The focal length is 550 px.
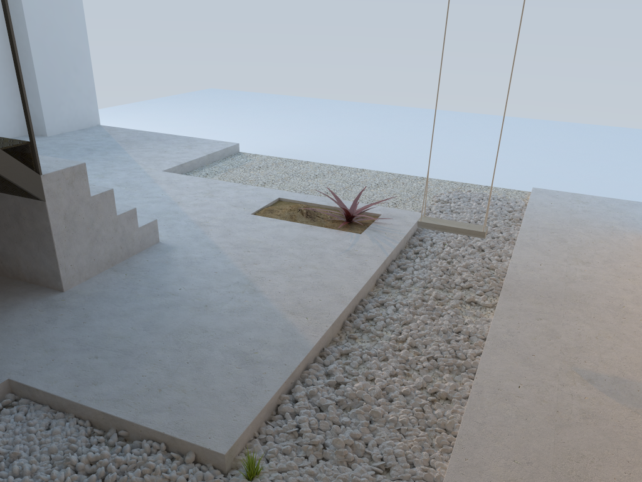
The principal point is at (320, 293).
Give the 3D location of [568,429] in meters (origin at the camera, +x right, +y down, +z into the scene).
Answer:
(1.13, 0.62, 2.52)

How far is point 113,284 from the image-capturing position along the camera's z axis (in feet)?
11.6

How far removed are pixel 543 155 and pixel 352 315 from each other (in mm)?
8761

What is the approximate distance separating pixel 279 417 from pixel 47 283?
1858 millimetres

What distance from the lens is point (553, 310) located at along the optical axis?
11.6ft

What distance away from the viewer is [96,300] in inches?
132

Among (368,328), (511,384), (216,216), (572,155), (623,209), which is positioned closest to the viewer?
(511,384)

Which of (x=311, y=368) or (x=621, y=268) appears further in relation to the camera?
(x=621, y=268)

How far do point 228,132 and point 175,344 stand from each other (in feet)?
31.3

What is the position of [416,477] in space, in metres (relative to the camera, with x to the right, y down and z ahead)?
(0.39, 0.75, 2.24)

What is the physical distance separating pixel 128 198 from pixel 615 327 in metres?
4.11

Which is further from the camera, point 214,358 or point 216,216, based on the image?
point 216,216

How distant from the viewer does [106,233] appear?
12.0 feet

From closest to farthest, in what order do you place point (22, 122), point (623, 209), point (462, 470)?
point (462, 470)
point (623, 209)
point (22, 122)

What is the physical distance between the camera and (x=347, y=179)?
6.31 meters

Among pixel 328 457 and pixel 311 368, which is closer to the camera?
pixel 328 457

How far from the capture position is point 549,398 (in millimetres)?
2724

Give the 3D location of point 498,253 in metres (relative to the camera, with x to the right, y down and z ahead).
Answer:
(1.41, -0.31, 4.42)

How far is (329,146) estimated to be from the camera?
1074 cm

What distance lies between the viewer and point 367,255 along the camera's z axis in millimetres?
4097

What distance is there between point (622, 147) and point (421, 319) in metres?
10.5

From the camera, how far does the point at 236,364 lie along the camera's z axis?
279cm

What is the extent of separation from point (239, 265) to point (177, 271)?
0.43 metres
